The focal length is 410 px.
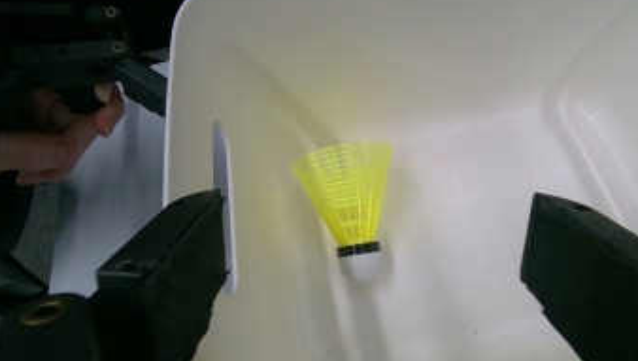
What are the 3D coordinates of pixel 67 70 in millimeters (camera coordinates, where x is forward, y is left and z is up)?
(201, 121, 53)

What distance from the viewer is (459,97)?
0.932ft

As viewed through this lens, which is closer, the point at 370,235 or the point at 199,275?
the point at 199,275

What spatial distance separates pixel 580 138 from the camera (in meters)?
0.277

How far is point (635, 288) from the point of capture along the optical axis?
65mm

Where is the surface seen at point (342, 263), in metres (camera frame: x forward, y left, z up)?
(0.261, -0.015, -0.053)

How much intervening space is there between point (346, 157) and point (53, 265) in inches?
8.72

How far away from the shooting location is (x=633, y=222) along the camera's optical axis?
0.246m

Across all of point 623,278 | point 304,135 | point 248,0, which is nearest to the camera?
point 623,278

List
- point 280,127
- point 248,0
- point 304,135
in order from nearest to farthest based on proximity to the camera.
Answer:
1. point 248,0
2. point 280,127
3. point 304,135

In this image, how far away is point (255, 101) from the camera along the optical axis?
23.3cm

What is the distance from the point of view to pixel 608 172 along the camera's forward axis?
26.3 cm

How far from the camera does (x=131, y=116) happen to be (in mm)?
345

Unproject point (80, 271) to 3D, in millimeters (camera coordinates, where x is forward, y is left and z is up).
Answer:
(289, 165, -63)

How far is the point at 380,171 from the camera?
24.7 cm

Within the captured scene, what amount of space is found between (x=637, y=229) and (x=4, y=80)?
0.350 metres

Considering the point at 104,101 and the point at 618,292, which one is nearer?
the point at 618,292

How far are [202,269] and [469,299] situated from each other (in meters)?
0.202

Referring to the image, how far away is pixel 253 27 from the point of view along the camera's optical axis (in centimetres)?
20.7

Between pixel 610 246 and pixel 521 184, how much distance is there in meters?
0.216

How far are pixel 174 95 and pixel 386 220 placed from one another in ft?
0.533

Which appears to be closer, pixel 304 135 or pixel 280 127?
pixel 280 127

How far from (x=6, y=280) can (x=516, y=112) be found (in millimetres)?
306
